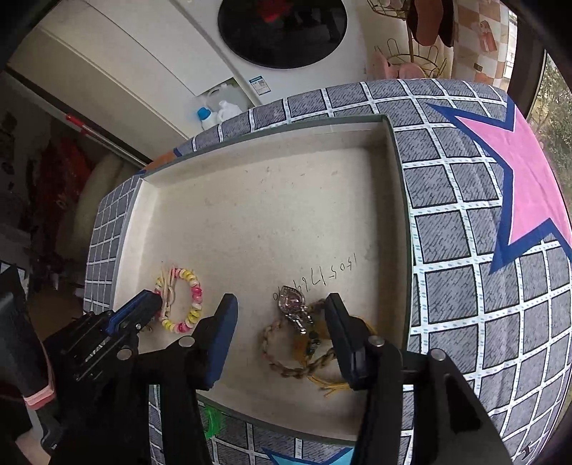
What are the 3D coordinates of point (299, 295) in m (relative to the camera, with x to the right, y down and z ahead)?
(0.013, 0.034, 0.143)

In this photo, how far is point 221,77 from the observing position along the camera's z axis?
805 mm

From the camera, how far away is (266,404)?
0.439 ft

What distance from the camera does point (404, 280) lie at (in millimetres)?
104

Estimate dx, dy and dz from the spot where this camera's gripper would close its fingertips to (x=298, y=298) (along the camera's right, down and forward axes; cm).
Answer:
(1.1, -0.1, 1.3)

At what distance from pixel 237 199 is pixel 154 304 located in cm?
12.3

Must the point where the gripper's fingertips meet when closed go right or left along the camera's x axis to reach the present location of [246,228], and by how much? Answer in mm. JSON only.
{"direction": "left", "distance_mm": 29}

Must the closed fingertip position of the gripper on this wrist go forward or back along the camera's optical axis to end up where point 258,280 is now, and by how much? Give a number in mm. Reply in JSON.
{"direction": "forward", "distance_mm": 35}

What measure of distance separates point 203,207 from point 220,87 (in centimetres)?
101.7

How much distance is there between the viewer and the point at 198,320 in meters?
0.176

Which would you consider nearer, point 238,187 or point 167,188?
point 238,187

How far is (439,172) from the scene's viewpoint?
0.129m

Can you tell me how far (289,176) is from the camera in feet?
0.584

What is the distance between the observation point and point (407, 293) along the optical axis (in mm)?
96

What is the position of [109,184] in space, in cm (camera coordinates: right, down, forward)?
(-83.1, -29.1, 80.2)

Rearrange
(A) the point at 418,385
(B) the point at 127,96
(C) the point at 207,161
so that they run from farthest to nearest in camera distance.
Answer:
1. (B) the point at 127,96
2. (C) the point at 207,161
3. (A) the point at 418,385

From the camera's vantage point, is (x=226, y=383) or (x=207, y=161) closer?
(x=226, y=383)

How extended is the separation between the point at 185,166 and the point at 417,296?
0.246 m

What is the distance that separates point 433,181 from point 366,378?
14.2 cm

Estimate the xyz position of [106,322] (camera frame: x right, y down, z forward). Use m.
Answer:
(-0.150, 0.068, 0.136)

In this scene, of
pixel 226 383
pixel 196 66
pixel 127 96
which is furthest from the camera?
pixel 196 66

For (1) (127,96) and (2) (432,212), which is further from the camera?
(1) (127,96)

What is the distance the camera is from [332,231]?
0.492 ft

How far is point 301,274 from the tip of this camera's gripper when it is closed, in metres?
0.030

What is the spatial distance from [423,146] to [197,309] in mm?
235

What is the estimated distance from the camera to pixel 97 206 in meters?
0.743
